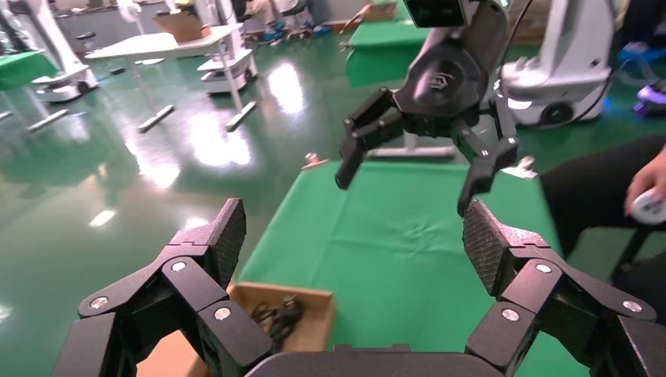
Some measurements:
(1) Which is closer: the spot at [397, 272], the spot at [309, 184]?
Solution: Checking the spot at [397, 272] against the spot at [309, 184], the one with less depth is the spot at [397, 272].
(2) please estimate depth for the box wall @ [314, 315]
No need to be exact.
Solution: The camera is separated from the box wall @ [314, 315] by 0.6m.
